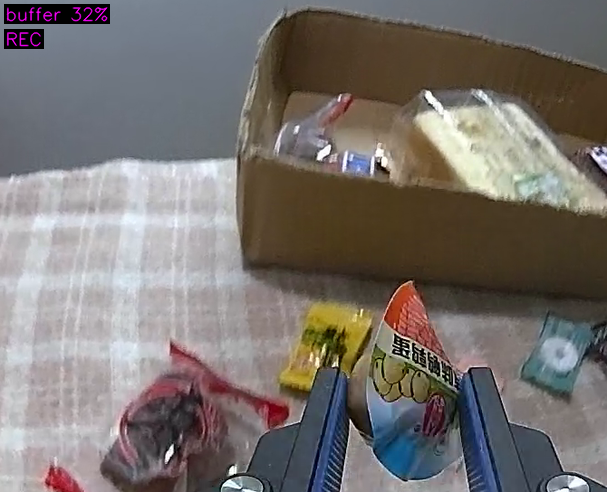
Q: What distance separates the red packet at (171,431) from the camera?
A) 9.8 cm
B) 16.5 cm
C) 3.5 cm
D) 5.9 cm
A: B
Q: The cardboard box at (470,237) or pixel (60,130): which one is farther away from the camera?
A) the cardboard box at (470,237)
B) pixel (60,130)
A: B
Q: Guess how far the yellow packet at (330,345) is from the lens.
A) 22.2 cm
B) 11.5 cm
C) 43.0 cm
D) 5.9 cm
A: A
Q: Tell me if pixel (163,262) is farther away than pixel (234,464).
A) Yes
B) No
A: A
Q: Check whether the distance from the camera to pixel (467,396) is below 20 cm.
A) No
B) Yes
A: B
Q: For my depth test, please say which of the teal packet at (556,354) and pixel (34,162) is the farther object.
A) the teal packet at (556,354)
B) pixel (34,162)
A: B
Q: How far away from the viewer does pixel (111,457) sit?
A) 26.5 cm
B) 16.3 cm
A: B
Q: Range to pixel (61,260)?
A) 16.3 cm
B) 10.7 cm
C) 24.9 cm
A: C
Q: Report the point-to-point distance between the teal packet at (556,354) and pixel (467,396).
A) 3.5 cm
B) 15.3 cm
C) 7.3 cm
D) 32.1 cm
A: B
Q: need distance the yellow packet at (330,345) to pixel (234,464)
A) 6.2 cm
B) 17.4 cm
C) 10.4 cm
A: A
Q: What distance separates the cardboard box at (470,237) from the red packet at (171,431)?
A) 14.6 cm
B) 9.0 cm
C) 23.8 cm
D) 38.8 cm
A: A
